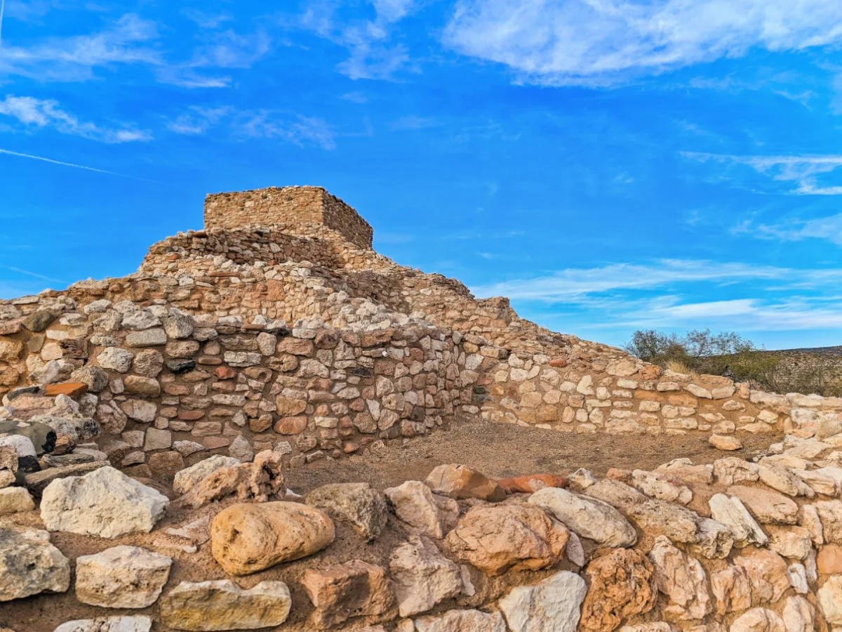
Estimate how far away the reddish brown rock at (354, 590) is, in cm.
209.0
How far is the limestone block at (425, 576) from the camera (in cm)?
228.7
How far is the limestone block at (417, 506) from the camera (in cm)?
266.8
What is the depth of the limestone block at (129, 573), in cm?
193.2
